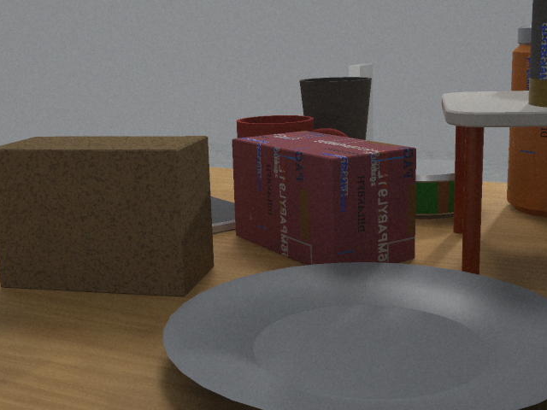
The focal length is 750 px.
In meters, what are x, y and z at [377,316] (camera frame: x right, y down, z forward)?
(0.052, 0.056, 0.382)

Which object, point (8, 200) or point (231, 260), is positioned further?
point (231, 260)

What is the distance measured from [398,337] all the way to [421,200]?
249 millimetres

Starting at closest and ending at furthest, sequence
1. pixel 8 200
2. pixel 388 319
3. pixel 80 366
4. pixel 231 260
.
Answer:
1. pixel 80 366
2. pixel 388 319
3. pixel 8 200
4. pixel 231 260

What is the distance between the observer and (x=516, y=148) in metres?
0.597

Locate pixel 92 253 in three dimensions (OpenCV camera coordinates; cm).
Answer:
(-10.5, 2.8, 43.6)

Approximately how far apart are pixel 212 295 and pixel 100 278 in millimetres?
86

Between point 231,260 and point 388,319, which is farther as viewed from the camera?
point 231,260

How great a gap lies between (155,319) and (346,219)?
13.2cm

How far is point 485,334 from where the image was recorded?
0.354 m

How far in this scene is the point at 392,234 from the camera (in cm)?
47.6

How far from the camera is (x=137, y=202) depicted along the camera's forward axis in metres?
0.423

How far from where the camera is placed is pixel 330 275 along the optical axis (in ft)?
1.383

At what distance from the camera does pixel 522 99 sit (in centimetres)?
47.2

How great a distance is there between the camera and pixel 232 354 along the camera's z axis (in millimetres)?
329

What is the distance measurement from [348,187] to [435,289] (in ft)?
0.281

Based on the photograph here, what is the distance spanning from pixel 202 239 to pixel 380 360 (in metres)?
0.163

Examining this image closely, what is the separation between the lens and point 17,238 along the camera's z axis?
444 mm

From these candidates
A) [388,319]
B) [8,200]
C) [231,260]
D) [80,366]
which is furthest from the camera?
[231,260]

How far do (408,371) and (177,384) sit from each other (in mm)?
98

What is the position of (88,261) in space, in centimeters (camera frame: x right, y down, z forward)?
(-10.8, 3.3, 43.7)

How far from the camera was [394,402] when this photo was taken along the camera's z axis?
0.918 ft

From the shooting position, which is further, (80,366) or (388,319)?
(388,319)
